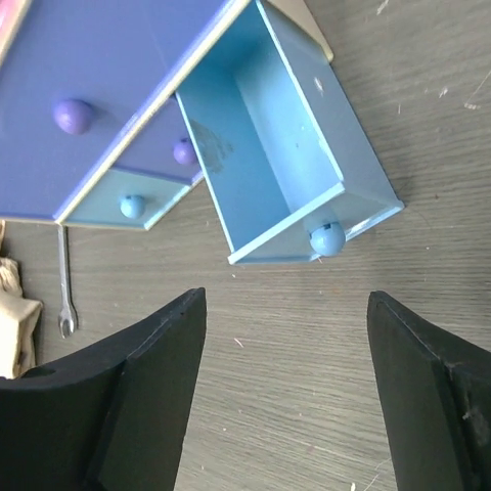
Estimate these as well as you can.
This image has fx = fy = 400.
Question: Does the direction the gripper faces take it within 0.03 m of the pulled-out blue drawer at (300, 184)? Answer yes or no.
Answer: no

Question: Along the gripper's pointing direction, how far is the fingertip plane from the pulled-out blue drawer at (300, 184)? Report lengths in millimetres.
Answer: about 125 mm

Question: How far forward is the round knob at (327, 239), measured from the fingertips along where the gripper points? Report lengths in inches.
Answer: about 2.3 in

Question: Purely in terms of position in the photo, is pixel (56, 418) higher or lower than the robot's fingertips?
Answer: lower

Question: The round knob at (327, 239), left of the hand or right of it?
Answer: right

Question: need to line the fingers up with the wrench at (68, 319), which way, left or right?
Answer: left

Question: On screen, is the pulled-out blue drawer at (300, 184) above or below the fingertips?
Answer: above

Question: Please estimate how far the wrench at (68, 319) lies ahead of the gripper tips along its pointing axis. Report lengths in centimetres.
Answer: about 14.9 cm

